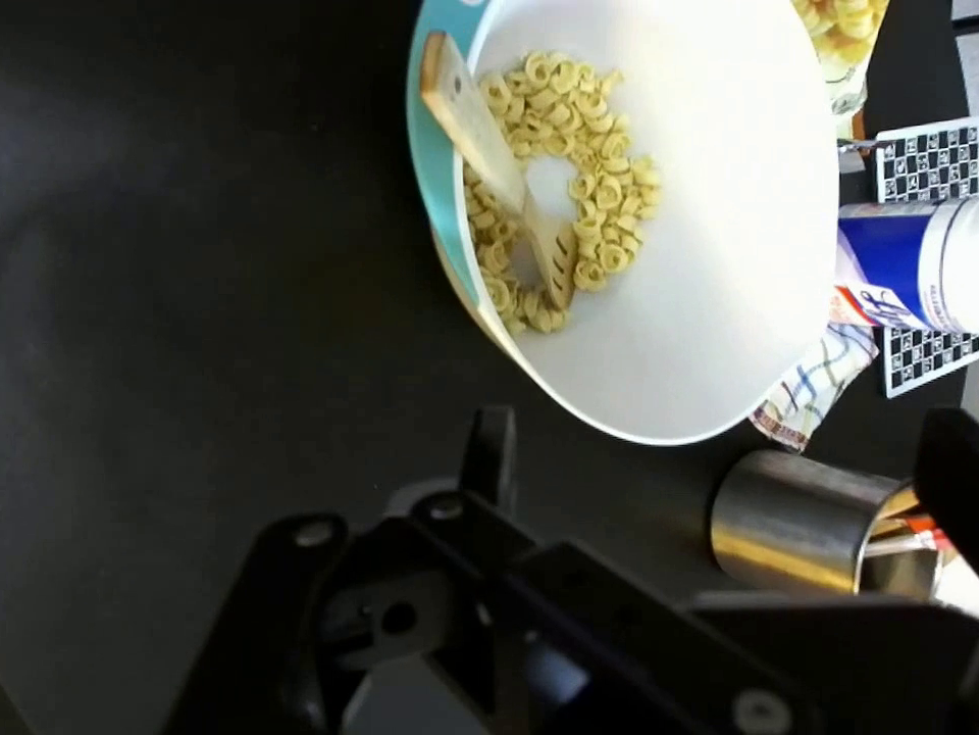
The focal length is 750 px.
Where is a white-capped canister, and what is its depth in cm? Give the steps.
Pixel: (941, 258)
Edges: (936, 329), (942, 202)
Apparent span = √((942 − 936)² + (329 − 202)²) = 127 px
True span ≈ 9.8 cm
Depth = focal length × true span ÷ apparent span = 750 × 9.8 ÷ 127 = 57.9 cm
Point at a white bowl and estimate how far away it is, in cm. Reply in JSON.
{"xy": [674, 350], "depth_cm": 49.8}
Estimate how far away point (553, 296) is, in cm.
50.0
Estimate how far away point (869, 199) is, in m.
0.75
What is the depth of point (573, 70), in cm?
46.7
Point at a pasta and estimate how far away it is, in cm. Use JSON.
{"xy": [548, 98], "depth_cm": 46.6}
